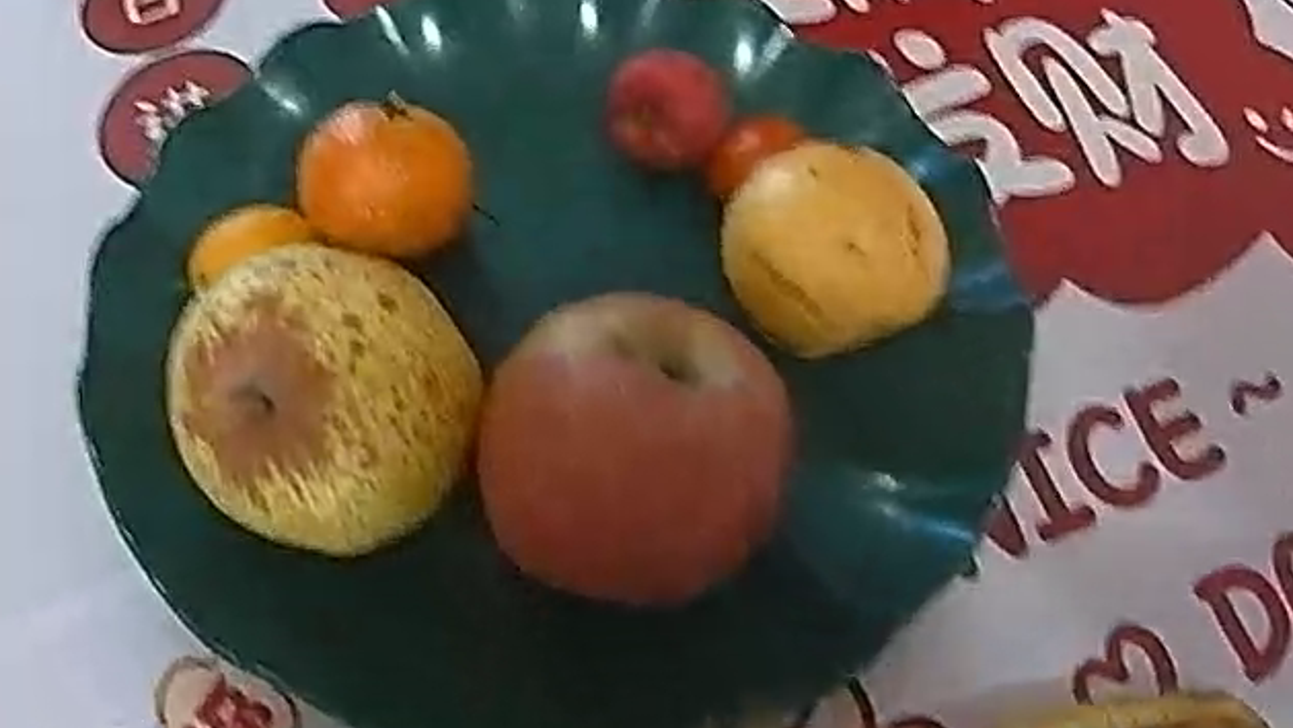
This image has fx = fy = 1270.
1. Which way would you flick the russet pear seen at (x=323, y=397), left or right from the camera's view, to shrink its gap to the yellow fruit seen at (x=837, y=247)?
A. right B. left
A.
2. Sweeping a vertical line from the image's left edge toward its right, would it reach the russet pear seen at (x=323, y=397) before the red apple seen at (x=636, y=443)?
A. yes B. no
A.
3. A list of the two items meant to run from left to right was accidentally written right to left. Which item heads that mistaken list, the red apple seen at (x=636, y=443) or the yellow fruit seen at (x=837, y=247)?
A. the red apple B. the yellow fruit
B.
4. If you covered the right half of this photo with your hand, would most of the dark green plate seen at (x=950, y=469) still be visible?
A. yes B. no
B.
